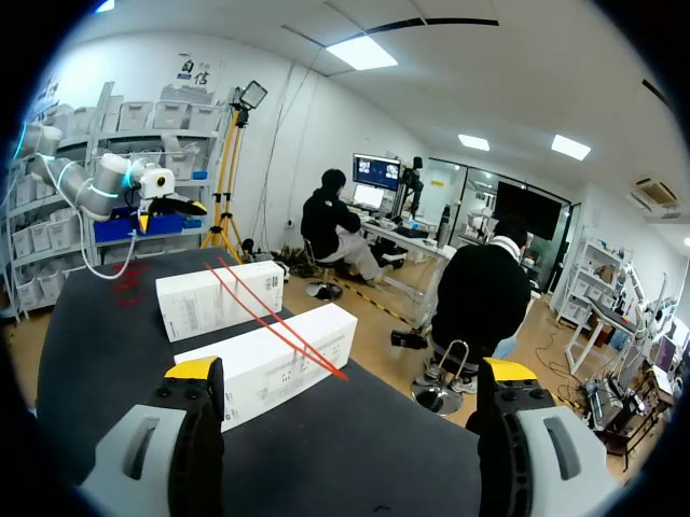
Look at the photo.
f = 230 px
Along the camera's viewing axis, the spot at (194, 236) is 197 cm out.
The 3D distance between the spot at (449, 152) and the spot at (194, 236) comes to 581 cm.
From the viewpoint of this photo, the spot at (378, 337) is 177 cm away.
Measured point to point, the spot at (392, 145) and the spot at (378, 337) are 391 cm apart.
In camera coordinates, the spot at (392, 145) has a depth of 417 cm.
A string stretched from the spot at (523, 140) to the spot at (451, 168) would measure 269 cm.
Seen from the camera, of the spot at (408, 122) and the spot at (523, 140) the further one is the spot at (408, 122).
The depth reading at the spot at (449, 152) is 502 cm.
